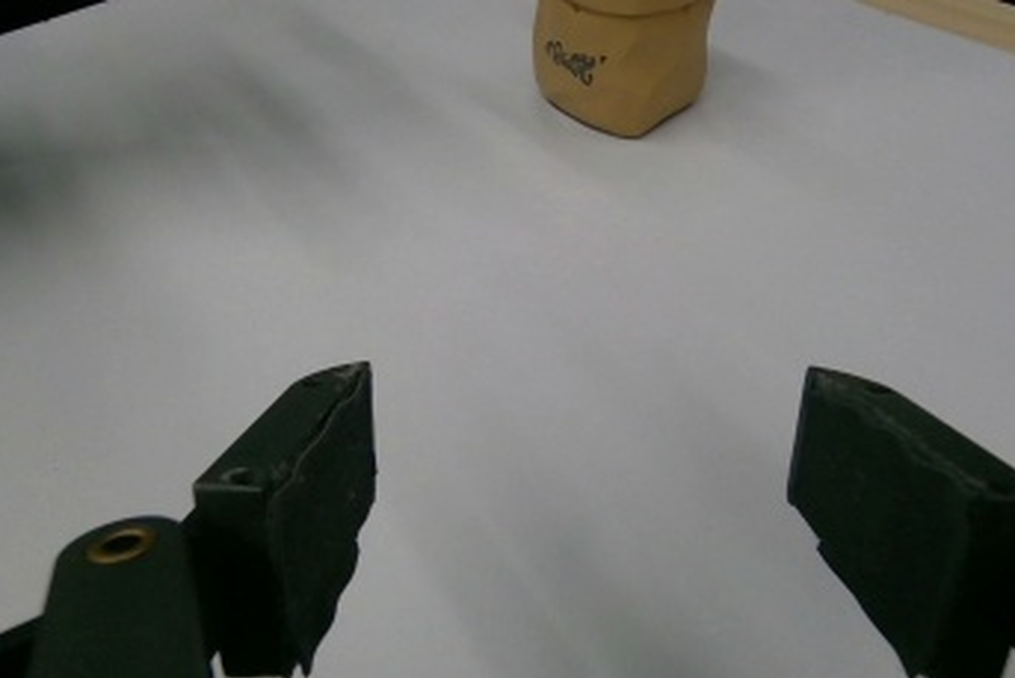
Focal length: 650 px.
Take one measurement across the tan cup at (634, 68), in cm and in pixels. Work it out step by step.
Actual size ~ 7.9 cm
Edges: (537, 68), (705, 68)
Apparent size = 705 - 537 = 168 px
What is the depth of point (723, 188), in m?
0.278
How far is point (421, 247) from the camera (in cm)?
27.5
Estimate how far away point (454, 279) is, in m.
0.261
